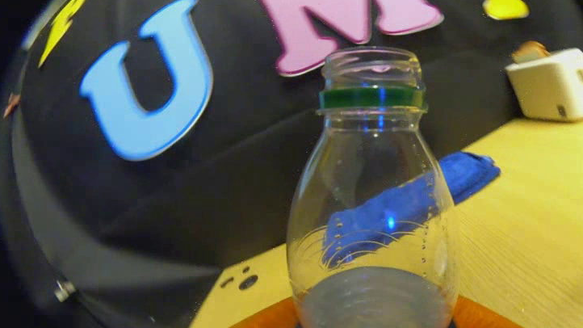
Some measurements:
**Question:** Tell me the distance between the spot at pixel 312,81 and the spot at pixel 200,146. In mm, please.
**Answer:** About 242 millimeters.

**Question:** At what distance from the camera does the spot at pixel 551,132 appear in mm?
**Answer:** About 307 millimeters.

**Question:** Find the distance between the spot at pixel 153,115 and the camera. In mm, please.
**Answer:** About 435 millimeters.

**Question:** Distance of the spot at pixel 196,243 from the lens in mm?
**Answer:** About 542 millimeters.

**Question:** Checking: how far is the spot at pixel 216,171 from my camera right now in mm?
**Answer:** About 482 millimeters.

